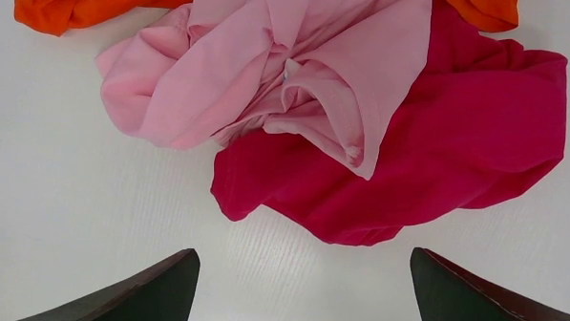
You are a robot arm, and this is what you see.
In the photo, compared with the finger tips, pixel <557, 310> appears lower.
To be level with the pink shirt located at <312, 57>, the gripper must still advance 17.6 centimeters.
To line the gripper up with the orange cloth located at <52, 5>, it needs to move 21.6 centimeters to the left.
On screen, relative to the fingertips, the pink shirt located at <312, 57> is higher.
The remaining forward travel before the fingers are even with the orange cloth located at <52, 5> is 25.3 centimeters.
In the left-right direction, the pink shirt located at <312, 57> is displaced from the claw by 0.5 centimeters to the right.
